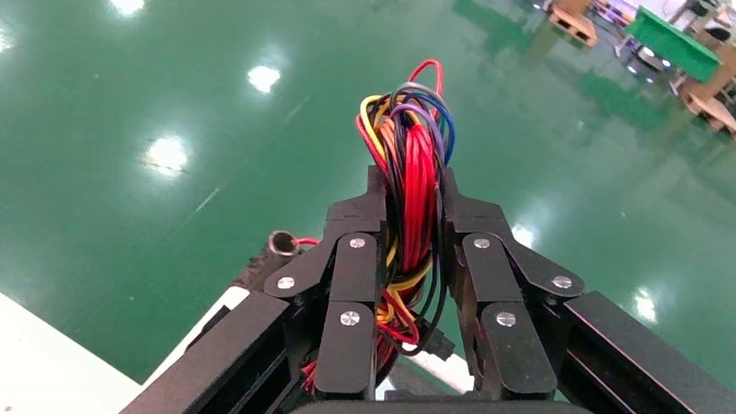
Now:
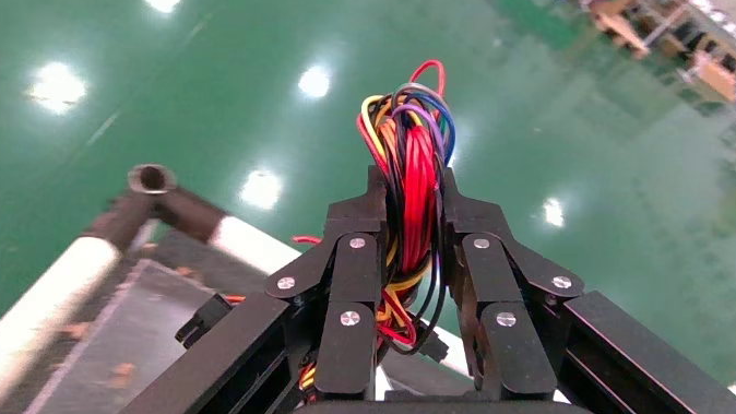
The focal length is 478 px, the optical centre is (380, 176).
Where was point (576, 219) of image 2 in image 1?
[671, 313]
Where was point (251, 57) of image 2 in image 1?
[342, 135]
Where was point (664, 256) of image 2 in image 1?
out of view
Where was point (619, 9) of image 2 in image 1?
[714, 92]
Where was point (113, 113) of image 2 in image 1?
[220, 182]
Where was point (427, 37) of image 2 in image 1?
[509, 119]
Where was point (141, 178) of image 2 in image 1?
[273, 241]
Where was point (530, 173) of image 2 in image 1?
[617, 259]
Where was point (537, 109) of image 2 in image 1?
[625, 193]
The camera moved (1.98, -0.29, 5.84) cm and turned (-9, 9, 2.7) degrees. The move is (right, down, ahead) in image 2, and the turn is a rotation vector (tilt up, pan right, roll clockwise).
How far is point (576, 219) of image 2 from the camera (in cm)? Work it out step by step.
In image 1: (671, 313)
Lens distortion: small
With the camera's turn undone = (671, 313) rotated by (9, -9, -2.7) degrees = (574, 217)
Parallax in x = 574 - 576 = -2 px, too small to triangulate
Estimated depth ≈ 248.1 cm
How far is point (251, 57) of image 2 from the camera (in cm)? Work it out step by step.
In image 1: (342, 135)
Lens distortion: small
With the camera's turn undone = (342, 135) rotated by (9, -9, -2.7) degrees = (259, 59)
Parallax in x = 259 - 251 = 8 px, too small to triangulate
Estimated depth ≈ 189.5 cm
